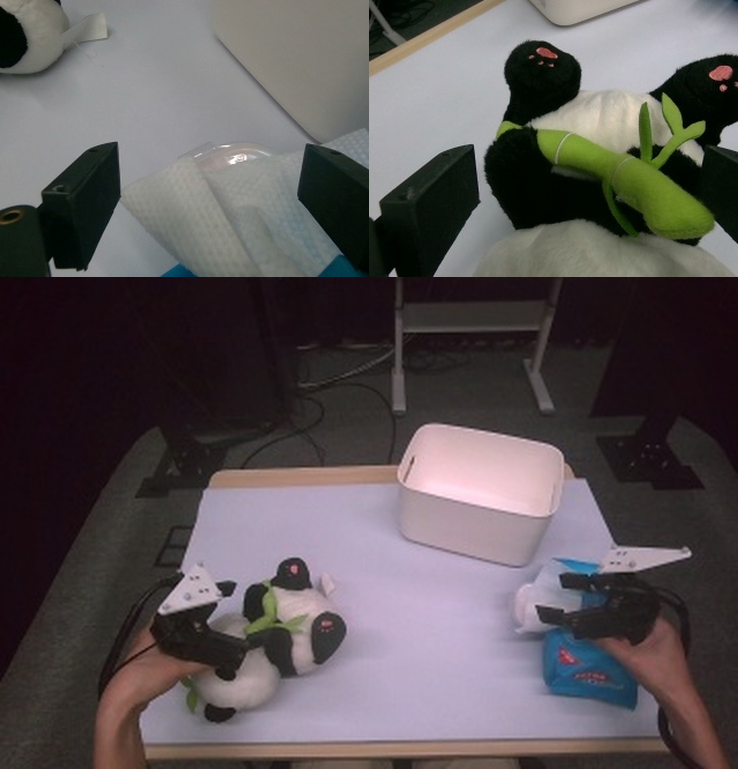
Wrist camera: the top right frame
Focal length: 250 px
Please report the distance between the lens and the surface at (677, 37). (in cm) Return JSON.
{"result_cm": 34.8}

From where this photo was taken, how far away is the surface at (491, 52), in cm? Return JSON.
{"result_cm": 37.6}

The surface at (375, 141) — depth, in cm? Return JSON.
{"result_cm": 30.2}

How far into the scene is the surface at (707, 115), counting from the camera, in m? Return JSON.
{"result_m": 0.144}

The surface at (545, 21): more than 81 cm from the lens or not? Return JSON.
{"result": false}

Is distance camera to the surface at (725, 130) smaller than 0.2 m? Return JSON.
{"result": false}

